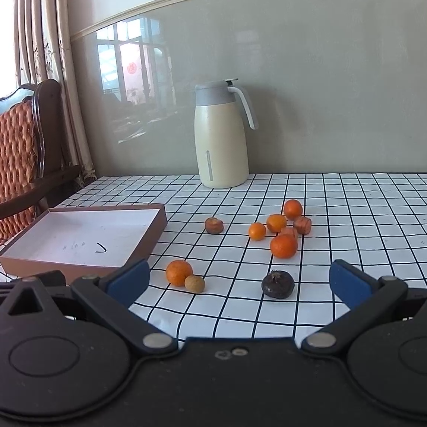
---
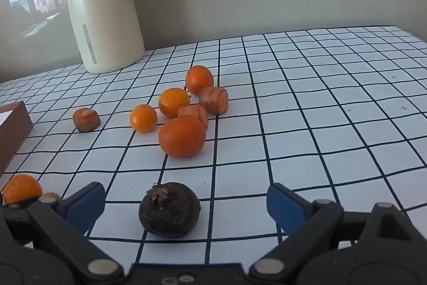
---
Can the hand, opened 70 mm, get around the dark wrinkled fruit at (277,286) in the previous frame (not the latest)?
Yes.

